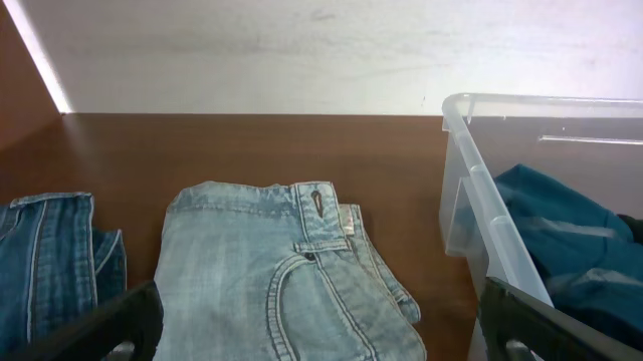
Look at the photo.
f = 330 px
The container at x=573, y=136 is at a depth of 31.8 cm.
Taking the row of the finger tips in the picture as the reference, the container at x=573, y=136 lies above it.
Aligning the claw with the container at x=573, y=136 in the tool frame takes 24.7 cm to the right and 2.8 cm down.
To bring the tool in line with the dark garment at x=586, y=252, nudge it right.
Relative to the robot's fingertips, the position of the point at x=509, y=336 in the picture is lower.
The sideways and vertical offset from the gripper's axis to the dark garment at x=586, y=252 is 18.9 cm to the right and 7.4 cm down.
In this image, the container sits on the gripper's right.
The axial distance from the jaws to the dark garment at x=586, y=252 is 11.4 cm.
